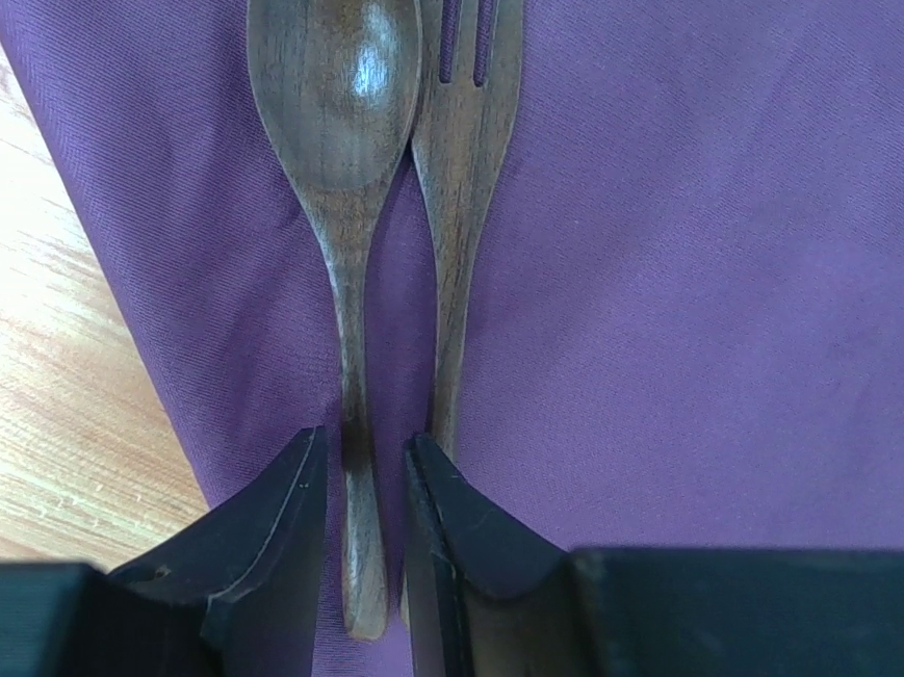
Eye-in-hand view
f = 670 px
**Fingertips to the spoon located at (333, 43), what's the distance? Give it in centimetres. Just the number.**
8.2

**How far laterally do the gripper fingers have to travel to be aligned with the fork located at (471, 81)? Give it in centimetres. Just the number. Use signs: + is left.**
-2.2

**left or right of the jaws: the purple napkin located at (753, 349)**
right

**How far forward until the jaws are level with the fork located at (471, 81)? Give it in centimetres. Just the number.**
4.9

